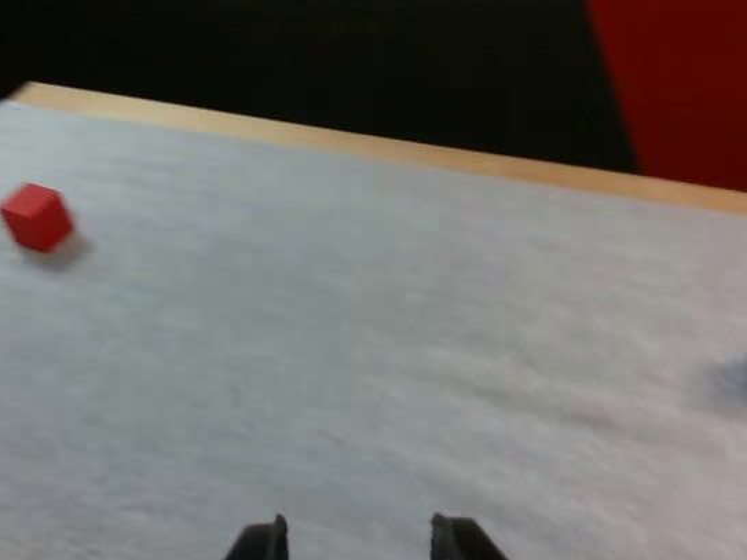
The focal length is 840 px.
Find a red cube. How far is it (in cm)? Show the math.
Pixel: (39, 215)
Opposite edges: (18, 191), (57, 242)
Span in the image = √((57 − 18)² + (242 − 191)²) = 64 px
Actual span ≈ 5.2 cm
Distance from the camera = focal length × actual span / span in the image = 840 × 5.2 / 64 = 68.2 cm
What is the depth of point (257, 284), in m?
0.65
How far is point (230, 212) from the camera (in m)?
0.72
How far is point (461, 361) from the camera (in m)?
0.56
